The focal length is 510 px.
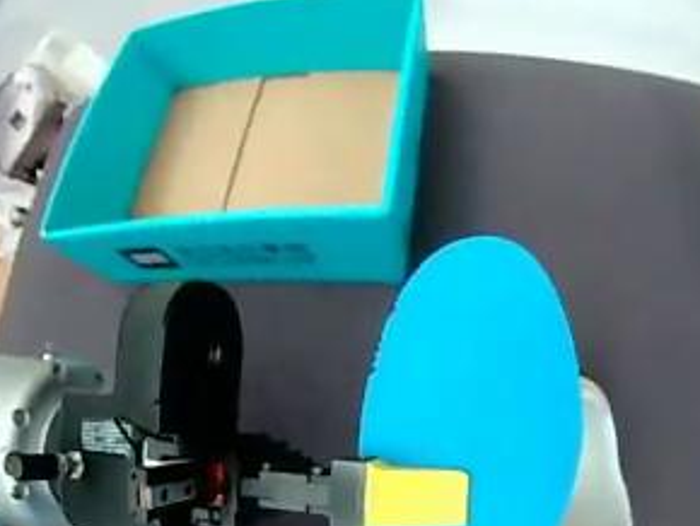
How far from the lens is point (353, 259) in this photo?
471 millimetres

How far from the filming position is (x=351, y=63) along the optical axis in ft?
2.034

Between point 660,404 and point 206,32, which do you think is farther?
point 206,32

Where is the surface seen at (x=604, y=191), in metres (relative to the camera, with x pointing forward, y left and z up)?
(0.513, -0.274, 0.091)

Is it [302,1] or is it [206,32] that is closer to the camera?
[302,1]

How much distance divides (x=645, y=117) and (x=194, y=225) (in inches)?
20.73

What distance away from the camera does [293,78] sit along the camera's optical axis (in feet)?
2.131

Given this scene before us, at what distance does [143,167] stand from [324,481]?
58.4 cm

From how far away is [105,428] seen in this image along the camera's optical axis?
0.186 meters

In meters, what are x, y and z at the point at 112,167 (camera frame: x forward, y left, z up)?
(0.576, 0.294, 0.131)

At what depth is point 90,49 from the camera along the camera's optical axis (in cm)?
126.7

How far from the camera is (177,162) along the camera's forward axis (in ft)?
2.079

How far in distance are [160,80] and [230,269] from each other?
32.8cm

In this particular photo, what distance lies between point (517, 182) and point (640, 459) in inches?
12.59

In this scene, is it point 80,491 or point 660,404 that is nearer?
point 80,491

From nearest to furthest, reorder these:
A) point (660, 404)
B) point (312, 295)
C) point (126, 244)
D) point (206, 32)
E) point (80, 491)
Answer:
point (80, 491) → point (660, 404) → point (126, 244) → point (312, 295) → point (206, 32)

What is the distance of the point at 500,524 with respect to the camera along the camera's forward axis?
0.169m

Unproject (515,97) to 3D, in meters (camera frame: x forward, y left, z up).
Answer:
(0.584, -0.189, 0.212)

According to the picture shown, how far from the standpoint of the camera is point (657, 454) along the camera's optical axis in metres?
0.393

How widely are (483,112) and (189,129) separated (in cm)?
37.6

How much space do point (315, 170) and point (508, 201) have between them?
0.714ft

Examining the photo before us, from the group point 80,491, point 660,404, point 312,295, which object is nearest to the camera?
point 80,491

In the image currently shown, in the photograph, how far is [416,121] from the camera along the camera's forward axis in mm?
516
